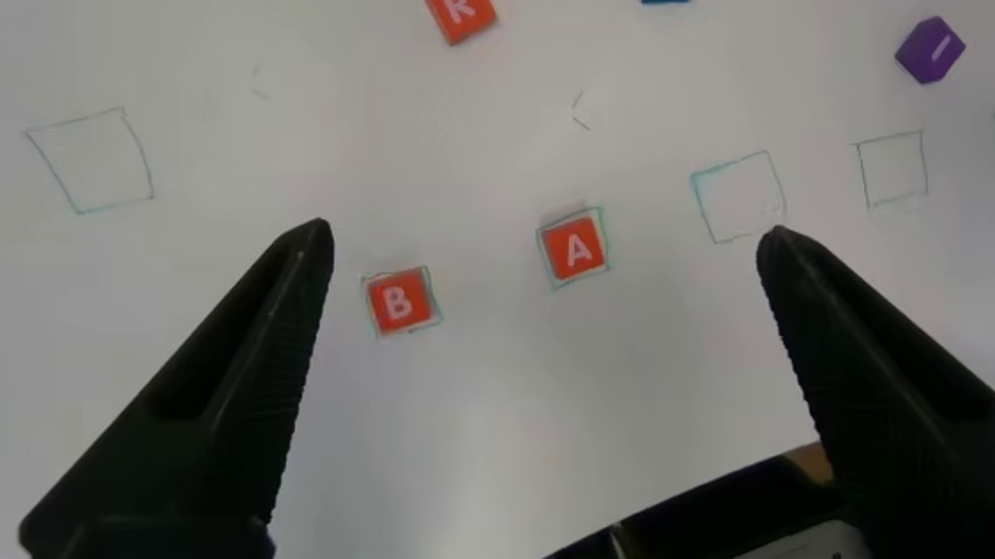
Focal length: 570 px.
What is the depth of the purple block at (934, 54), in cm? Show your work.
True span: about 3.4 cm
Edges: (912, 32), (948, 68)
Span in the image = sqrt((948 - 912)^2 + (68 - 32)^2) = 51 px
Depth = focal length * true span / span in the image = 570 * 3.4 / 51 = 38.0 cm
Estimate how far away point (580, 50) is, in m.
0.345
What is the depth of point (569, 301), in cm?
36.1
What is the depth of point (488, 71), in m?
0.337
